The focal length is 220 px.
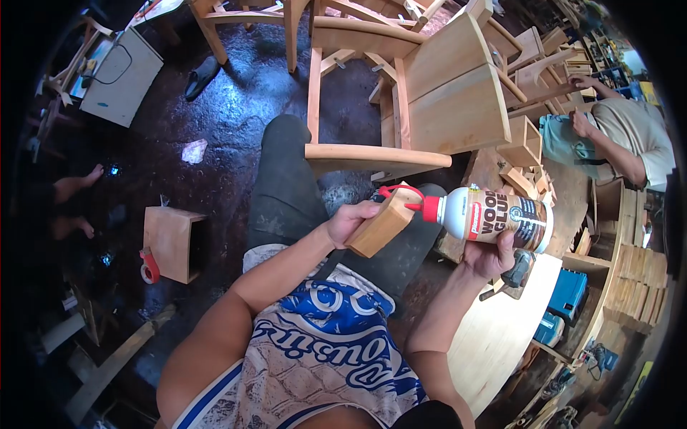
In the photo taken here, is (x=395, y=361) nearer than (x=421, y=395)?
No

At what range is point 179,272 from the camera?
77.6 cm

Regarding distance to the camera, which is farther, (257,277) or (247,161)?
(247,161)

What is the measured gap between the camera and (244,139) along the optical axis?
38.12 inches

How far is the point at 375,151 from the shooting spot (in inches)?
19.07

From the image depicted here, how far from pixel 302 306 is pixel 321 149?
0.33 m

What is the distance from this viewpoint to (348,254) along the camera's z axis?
1.566 ft

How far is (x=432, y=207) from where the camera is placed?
0.897 ft

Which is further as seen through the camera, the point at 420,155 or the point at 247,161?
the point at 247,161

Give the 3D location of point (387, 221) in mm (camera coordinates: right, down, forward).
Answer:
(59, -4, 308)

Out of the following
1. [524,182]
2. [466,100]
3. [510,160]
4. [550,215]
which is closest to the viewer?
[550,215]

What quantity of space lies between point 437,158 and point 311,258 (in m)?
0.39

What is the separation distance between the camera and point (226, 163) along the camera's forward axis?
0.95m

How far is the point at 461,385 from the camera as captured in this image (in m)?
1.17

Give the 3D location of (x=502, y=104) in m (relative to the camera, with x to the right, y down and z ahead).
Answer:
(0.340, -0.262, 0.331)

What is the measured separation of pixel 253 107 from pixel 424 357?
4.043 feet

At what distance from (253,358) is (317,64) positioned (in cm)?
76.5

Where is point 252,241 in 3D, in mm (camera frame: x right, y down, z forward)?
(-213, 39, 471)

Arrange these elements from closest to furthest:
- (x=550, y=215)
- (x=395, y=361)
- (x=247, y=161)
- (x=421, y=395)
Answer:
(x=550, y=215) → (x=421, y=395) → (x=395, y=361) → (x=247, y=161)

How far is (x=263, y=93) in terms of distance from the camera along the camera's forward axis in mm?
964

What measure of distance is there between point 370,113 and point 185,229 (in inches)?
42.44

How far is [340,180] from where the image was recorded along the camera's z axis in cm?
106.3

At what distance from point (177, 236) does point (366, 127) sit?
1.06m
